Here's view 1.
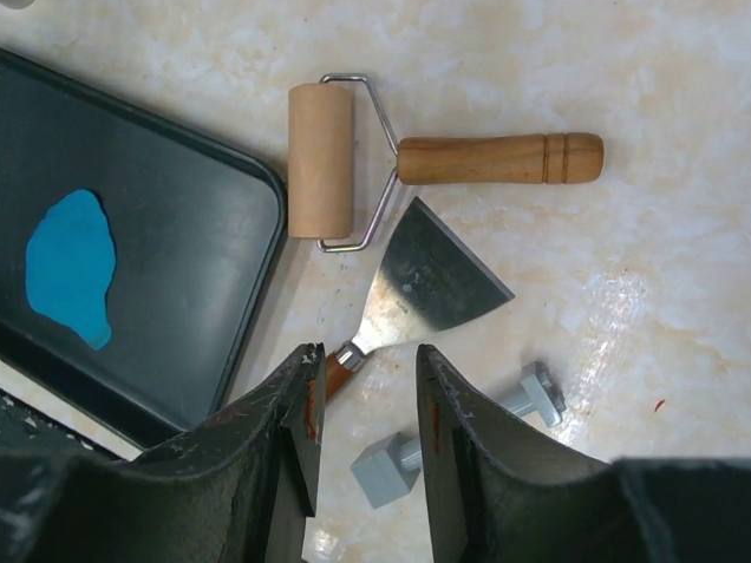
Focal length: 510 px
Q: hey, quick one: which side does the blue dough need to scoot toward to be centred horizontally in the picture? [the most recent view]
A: right
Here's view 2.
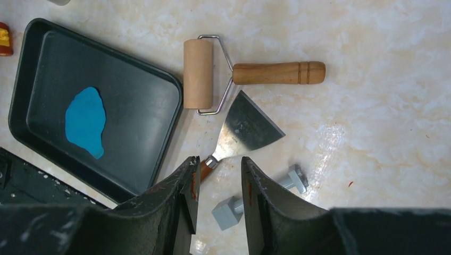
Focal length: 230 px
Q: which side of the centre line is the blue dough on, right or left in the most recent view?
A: left
